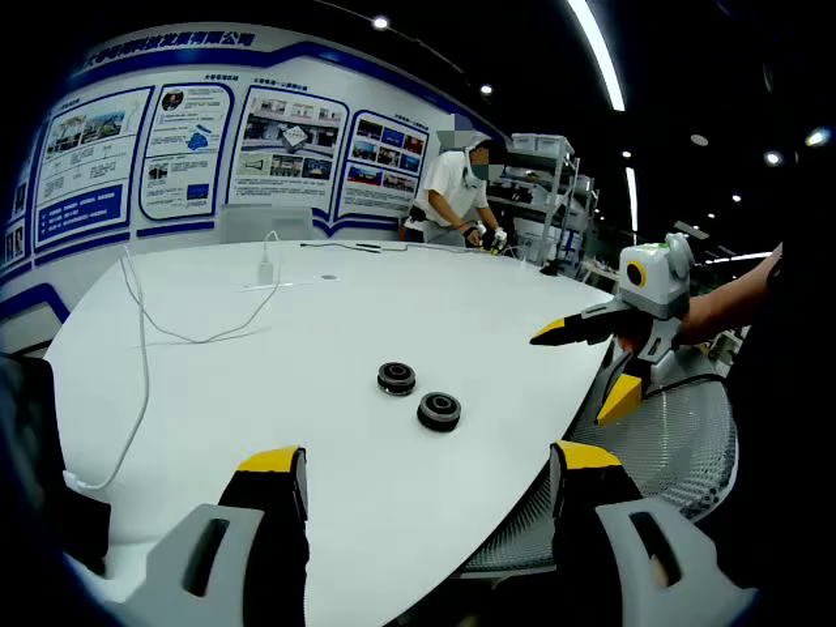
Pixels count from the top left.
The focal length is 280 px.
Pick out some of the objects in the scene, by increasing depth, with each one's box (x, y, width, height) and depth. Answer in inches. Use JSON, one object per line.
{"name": "black round wheel", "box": [417, 392, 44, 40], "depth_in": 10.1}
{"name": "black round wheel", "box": [378, 362, 37, 34], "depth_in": 11.7}
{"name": "white power adapter", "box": [256, 252, 18, 34], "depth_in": 19.8}
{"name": "white chair", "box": [219, 204, 96, 39], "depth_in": 35.3}
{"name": "white storage bin", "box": [537, 135, 36, 19], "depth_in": 81.1}
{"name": "white storage bin", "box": [512, 133, 26, 19], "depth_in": 87.8}
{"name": "white storage bin", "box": [515, 217, 45, 44], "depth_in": 114.0}

